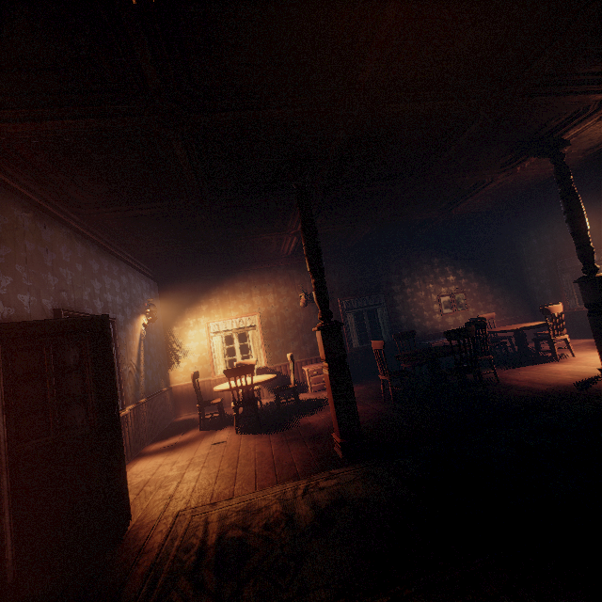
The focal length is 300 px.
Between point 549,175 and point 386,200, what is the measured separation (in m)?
3.63

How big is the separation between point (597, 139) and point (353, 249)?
18.5 feet

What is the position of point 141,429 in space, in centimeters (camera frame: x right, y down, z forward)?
(-306, 247, 578)

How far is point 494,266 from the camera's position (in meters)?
10.3

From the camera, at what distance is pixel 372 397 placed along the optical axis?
21.1 feet

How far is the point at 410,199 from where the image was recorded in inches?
250

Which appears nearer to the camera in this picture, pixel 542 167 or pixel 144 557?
pixel 144 557

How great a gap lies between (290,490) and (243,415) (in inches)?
147

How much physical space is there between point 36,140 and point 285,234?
4.67 metres

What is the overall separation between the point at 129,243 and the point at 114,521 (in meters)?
4.66

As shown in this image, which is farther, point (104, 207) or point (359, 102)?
point (104, 207)

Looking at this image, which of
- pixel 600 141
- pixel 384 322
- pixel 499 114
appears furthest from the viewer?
pixel 384 322

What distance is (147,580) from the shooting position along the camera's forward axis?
2.21 m

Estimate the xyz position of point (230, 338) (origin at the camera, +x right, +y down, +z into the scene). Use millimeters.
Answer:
(-4343, 2303, 18656)

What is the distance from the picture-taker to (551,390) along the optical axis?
4.77 metres

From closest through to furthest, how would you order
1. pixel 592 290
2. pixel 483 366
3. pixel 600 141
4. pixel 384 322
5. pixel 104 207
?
pixel 104 207, pixel 592 290, pixel 600 141, pixel 483 366, pixel 384 322

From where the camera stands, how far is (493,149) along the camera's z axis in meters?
4.86

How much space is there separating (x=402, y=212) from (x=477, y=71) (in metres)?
3.90

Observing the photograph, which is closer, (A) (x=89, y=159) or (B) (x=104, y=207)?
(A) (x=89, y=159)

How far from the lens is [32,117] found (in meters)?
2.73

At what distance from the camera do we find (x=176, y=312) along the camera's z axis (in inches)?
335

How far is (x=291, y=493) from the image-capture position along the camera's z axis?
304 cm

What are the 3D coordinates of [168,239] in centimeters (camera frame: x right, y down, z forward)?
(-267, -125, 609)
